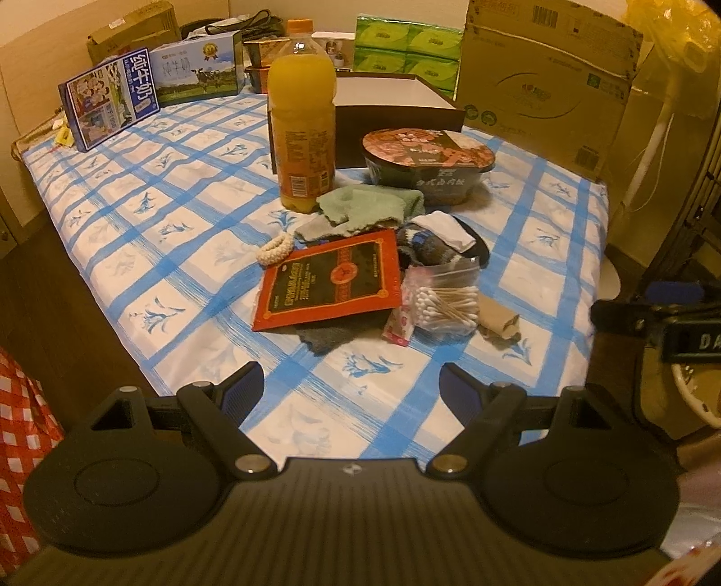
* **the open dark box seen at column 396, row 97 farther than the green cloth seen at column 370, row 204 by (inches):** 12
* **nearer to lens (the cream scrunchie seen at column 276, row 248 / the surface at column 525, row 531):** surface at column 525, row 531
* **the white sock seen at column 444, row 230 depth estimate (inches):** 16
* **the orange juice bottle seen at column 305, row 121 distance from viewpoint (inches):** 15
